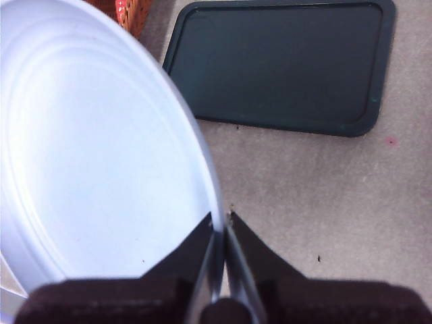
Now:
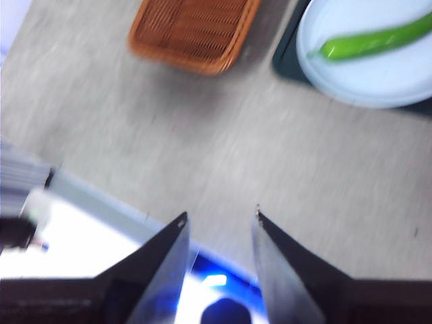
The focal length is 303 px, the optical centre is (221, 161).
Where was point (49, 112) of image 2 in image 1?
out of view
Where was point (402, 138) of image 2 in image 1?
[289, 157]
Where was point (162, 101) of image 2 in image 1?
hidden
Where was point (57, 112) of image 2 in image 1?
out of view
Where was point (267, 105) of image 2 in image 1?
hidden
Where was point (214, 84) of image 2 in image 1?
hidden
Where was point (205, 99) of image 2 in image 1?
hidden
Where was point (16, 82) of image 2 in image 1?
out of view
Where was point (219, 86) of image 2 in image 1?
hidden
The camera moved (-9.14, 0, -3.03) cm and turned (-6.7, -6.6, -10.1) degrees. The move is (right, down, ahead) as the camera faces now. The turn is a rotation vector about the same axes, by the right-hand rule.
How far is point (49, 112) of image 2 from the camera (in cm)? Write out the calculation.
Same point in image 1: out of view, so can't triangulate
Depth: about 61.0 cm
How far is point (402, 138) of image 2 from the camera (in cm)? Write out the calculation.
Same point in image 1: (289, 157)
Lens distortion: small
With the camera's turn undone = (289, 157) rotated by (6.7, 6.6, 10.1) degrees = (330, 136)
Disparity in x = 330 - 402 = -72 px
Pixels from centre = 330 - 221 = 109 px
Depth = (focal length * move right - pixels from centre * move ahead) / disparity = (303 * (-9.14) - 109 * (-3.03)) / (-72) = (-2769.42 - (-330.27)) / (-72) = -2439.15 / (-72) = 33.9 cm
